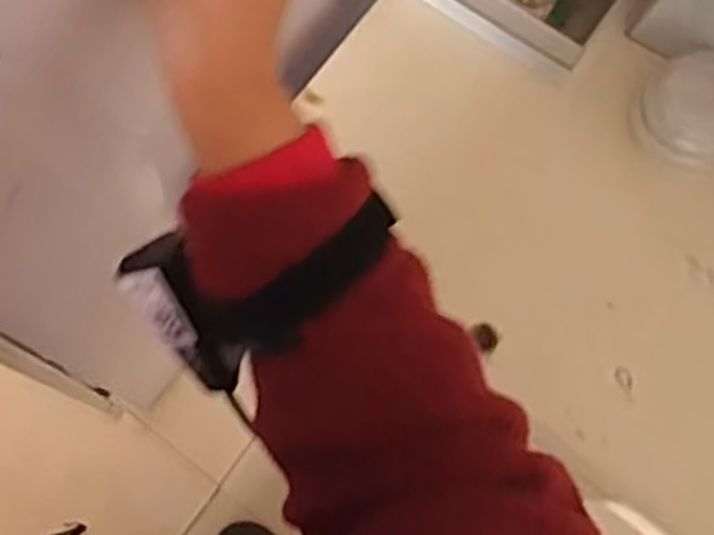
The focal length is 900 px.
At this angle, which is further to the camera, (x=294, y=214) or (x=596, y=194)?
(x=596, y=194)

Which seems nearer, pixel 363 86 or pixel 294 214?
pixel 294 214

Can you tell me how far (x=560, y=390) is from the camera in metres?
0.60

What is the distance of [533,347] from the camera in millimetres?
610

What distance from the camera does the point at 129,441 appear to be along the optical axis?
1381mm

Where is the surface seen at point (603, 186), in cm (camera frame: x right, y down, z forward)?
(16.3, -5.7, 62.6)

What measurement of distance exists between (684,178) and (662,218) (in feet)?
0.10

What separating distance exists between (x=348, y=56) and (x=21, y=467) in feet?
3.34

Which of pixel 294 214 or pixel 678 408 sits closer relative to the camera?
pixel 294 214

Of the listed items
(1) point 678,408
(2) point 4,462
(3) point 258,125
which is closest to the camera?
(3) point 258,125

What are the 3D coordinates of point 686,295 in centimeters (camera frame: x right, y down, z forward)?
(21.2, 1.6, 62.3)

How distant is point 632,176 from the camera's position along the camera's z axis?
627 millimetres

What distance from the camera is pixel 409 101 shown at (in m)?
0.63

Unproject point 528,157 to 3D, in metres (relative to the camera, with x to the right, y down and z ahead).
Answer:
(0.115, -0.077, 0.628)

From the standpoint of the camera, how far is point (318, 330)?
0.35m

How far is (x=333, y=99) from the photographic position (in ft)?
2.04

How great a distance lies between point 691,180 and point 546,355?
15.2 cm

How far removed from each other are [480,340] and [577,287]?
0.08m

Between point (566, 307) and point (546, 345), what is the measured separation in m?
0.03

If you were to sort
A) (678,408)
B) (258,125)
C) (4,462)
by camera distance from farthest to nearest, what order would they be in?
(4,462), (678,408), (258,125)

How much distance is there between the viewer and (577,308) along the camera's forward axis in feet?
2.03

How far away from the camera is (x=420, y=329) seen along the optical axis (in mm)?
355

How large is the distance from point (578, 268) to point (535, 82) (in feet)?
0.43
